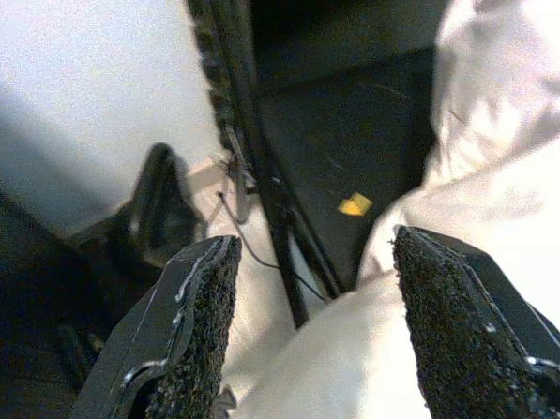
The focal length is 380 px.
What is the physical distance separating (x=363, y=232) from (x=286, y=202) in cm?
9.9

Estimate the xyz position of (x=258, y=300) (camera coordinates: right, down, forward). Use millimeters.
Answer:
(-46, 200, 837)

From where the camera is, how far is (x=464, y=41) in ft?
1.013

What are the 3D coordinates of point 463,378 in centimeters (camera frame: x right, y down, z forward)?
(3.5, 3.2, 7.1)

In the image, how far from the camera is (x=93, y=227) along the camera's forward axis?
0.879 m

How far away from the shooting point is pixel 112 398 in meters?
0.057

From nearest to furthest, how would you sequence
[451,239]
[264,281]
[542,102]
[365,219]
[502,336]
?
[502,336] → [451,239] → [542,102] → [365,219] → [264,281]

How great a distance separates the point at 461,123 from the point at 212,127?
2.058 ft

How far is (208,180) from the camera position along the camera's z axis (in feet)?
3.067

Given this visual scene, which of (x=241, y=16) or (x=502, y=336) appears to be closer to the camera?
(x=502, y=336)

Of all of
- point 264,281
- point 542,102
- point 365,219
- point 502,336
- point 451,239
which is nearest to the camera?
point 502,336

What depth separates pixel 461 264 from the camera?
0.077 meters

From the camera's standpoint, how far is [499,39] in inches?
10.66

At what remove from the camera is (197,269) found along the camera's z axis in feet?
0.261

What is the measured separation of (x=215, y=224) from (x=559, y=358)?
34.89 inches

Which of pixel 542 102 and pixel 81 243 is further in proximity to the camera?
pixel 81 243

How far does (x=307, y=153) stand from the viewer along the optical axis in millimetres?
465

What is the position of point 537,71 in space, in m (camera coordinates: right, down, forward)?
(0.161, -0.087, 0.235)

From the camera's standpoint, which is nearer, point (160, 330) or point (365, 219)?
point (160, 330)

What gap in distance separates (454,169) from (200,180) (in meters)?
0.699

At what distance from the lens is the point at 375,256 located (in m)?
0.328

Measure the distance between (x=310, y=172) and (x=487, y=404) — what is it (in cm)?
39.2

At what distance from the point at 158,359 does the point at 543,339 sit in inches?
2.49
